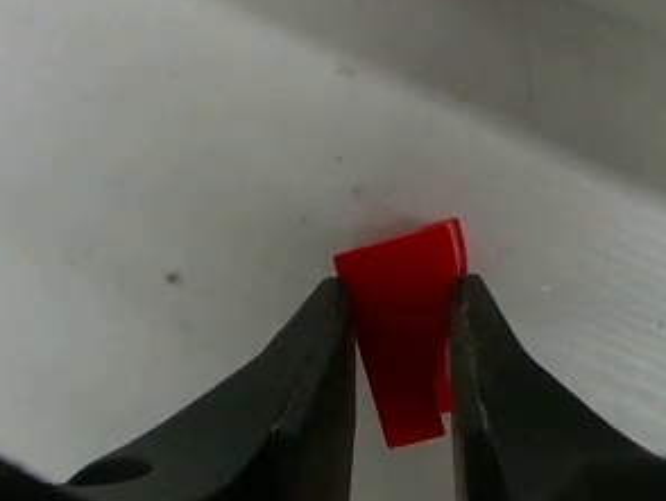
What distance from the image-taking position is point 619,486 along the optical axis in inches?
1.30

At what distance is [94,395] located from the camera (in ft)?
0.567

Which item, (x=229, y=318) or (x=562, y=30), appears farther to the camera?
(x=229, y=318)

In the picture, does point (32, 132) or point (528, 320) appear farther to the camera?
point (32, 132)

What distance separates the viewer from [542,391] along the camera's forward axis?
0.094 m

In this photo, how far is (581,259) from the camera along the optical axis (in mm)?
147

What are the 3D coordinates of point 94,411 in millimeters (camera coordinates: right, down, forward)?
(-43, 29, 173)

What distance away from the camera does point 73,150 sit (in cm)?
16.9

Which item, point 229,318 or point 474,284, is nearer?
point 474,284

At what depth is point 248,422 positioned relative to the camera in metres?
0.090

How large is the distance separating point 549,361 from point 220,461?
0.276 ft

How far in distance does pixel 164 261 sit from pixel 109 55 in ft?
0.127

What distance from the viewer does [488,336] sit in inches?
4.38

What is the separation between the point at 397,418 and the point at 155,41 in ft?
0.259

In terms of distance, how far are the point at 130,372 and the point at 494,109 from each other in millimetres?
82

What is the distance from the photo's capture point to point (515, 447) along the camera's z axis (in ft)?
0.258

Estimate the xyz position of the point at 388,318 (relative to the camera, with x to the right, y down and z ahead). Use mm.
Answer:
(9, 10, 141)

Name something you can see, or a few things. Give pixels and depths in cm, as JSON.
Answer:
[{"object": "red brick", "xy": [406, 277], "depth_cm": 14.0}]
